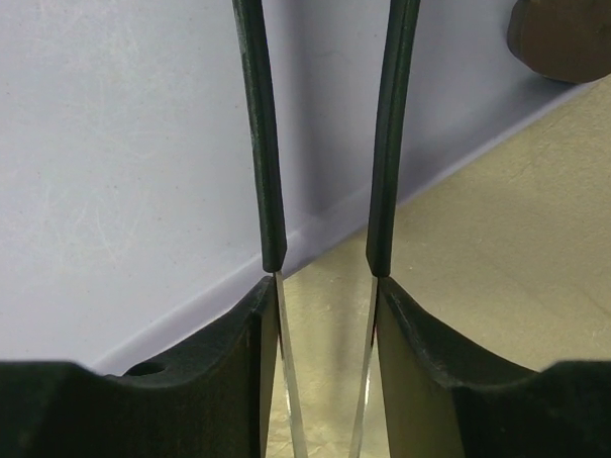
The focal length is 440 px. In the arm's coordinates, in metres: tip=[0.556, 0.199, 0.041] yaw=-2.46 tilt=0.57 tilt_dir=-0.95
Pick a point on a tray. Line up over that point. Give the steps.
Tray: pixel (48, 141)
Going straight down, the gripper lands at: (326, 260)
Gap right in the image ~ -0.092 m
Gap up in the image ~ 0.047 m
Image right, in the arm's axes = (cos(yaw), sin(yaw)) = (cos(-2.46), sin(-2.46)) = (-0.777, -0.630)
Image up, in the arm's axes = (-sin(yaw), cos(yaw)) = (0.630, -0.777)
Move = gap right * image right + gap up * image up = -0.092 * (-0.777, -0.630) + 0.047 * (0.630, -0.777) = (0.101, 0.021) m
Target = tip + move = (0.556, 0.199) + (0.101, 0.021) = (0.657, 0.220) m
Length of the move = sqrt(0.101**2 + 0.021**2) = 0.103 m
Already lined up (within 0.02 m)? 0.103 >= 0.02, so no
